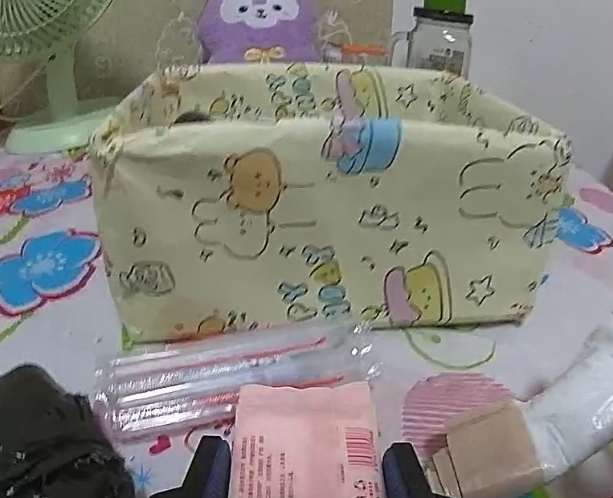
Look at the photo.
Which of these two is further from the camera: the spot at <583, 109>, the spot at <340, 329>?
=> the spot at <583, 109>
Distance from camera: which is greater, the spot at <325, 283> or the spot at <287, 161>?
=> the spot at <325, 283>
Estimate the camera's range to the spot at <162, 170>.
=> ~16.8 cm
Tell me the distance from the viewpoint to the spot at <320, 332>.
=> ~18.7 cm
